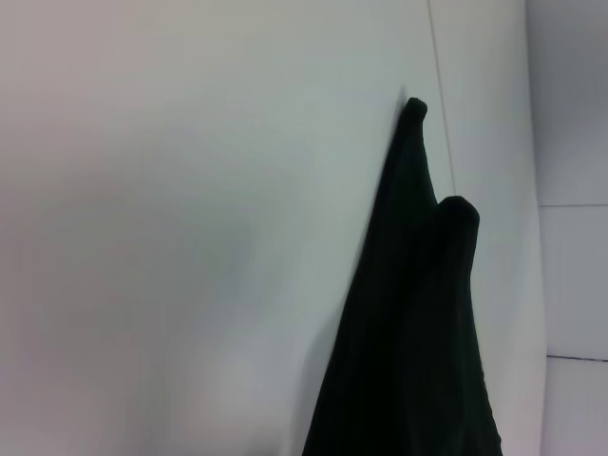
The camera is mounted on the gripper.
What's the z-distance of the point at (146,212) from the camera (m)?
Estimated at 0.130 m.
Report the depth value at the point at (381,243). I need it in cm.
About 27.4 cm from the camera.
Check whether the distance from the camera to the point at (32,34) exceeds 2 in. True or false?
true
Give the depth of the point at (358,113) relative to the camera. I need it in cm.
It's about 25.4 cm away.
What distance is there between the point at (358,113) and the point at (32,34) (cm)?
My estimate is 16.8 cm.
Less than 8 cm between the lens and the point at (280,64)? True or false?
false
